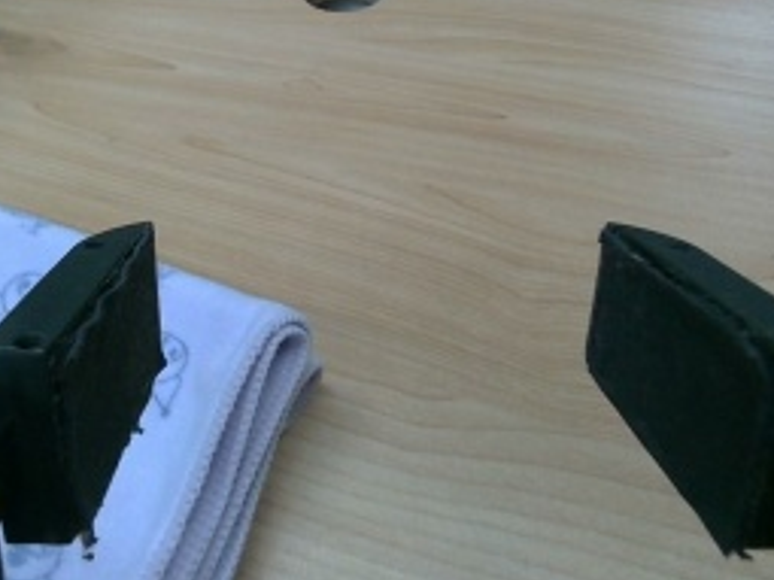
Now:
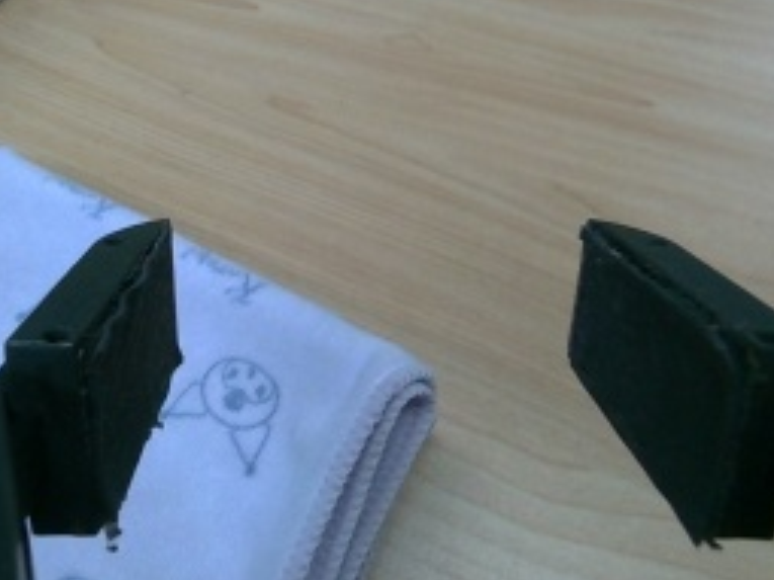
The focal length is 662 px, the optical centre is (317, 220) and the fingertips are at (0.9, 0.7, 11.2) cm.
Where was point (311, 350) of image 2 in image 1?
[212, 314]
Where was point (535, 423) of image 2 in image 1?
[410, 369]
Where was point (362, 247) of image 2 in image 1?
[265, 247]
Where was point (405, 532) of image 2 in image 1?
[299, 462]
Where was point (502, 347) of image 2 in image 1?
[381, 314]
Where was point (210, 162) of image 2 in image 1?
[135, 192]
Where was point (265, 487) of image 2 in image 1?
[176, 424]
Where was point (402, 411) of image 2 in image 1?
[283, 351]
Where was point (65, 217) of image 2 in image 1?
[8, 236]
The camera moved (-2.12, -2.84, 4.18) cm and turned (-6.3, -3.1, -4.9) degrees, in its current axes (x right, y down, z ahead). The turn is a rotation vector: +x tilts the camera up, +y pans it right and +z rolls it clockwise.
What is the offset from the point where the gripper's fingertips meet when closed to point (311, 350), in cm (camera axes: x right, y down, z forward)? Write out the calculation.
Same point in image 1: (212, 314)
Lens distortion: small
With the camera's turn undone = (212, 314) rotated by (6.3, 3.1, 4.9) degrees = (245, 233)
Shift in y = 233 − 350 = -117 px
Pixels from centre = 233 − 220 = 13 px
Depth = (focal length × move down − pixels from centre × move ahead) ÷ shift = (662 × (-2.84) − 13 × 4.18) ÷ (-117) = (-1880.08 − 54.34) ÷ (-117) = -1934.42 ÷ (-117) = 16.5 cm
Right of the camera = (x − centre x) × depth ÷ focal length = (311 − 317) × 16.5 ÷ 662 = -0.1 cm
Down from the camera = (y − centre y) × depth ÷ focal length = (350 − 220) × 16.5 ÷ 662 = 3.2 cm
From the fingertips = (right, down, depth) − fingertips = (-0.1, 3.2, 16.5) − (0.9, 0.7, 11.2) = (-1.0, 2.5, 5.3) cm
Between the fingers? no
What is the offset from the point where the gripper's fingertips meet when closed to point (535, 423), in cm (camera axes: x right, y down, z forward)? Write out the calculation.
Same point in image 1: (410, 369)
Lens distortion: small
With the camera's turn undone = (410, 369) rotated by (6.3, 3.1, 4.9) degrees = (435, 304)
Shift in y = 304 − 423 = -119 px
Pixels from centre = 304 − 220 = 84 px
Depth = (focal length × move down − pixels from centre × move ahead) ÷ shift = (662 × (-2.84) − 84 × 4.18) ÷ (-119) = (-1880.08 − 351.12) ÷ (-119) = -2231.2 ÷ (-119) = 18.7 cm
Right of the camera = (x − centre x) × depth ÷ focal length = (535 − 317) × 18.7 ÷ 662 = 6.2 cm
Down from the camera = (y − centre y) × depth ÷ focal length = (423 − 220) × 18.7 ÷ 662 = 5.7 cm
From the fingertips = (right, down, depth) − fingertips = (6.2, 5.7, 18.7) − (0.9, 0.7, 11.2) = (5.3, 5.0, 7.5) cm
Between the fingers? no
